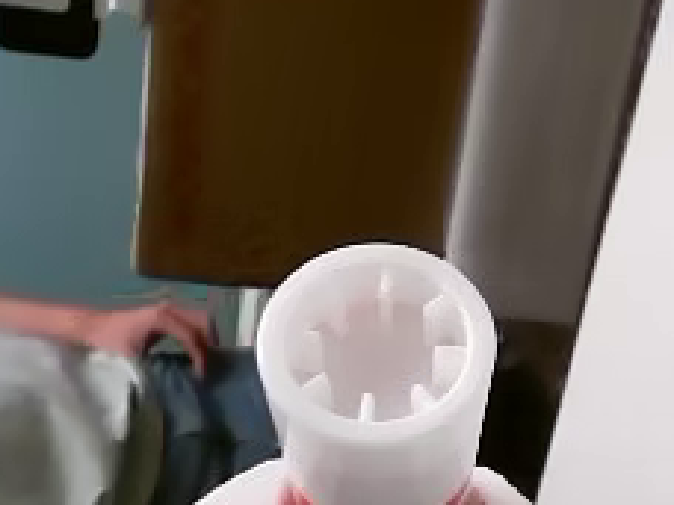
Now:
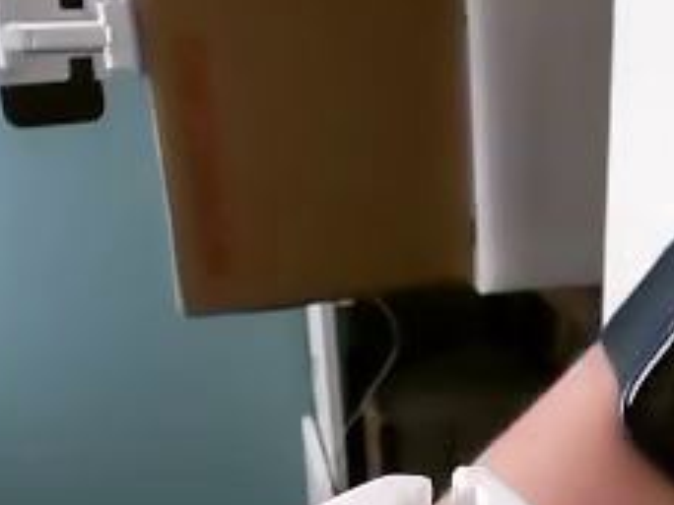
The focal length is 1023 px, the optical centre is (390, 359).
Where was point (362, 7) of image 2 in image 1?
[378, 4]
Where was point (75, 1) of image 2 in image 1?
out of view
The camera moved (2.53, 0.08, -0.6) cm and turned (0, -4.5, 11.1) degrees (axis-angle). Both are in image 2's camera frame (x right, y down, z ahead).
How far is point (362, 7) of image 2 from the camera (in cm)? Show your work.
Same point in image 1: (378, 4)
Lens distortion: small
With the camera's turn undone = (378, 4) rotated by (0, 4.5, -11.1) degrees = (390, 5)
Parallax in x = 390 − 362 = 28 px
Pixels from centre = 390 − 390 = 0 px
Depth = (focal length × move right − pixels from centre × move ahead) ÷ parallax = (1023 × 2.53 − 0 × (-0.6)) ÷ 28 = (2588.19 − 0) ÷ 28 = 2588.19 ÷ 28 = 92.4 cm
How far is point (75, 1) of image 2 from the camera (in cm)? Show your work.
Same point in image 1: out of view, so can't triangulate
Depth ≈ 102.3 cm
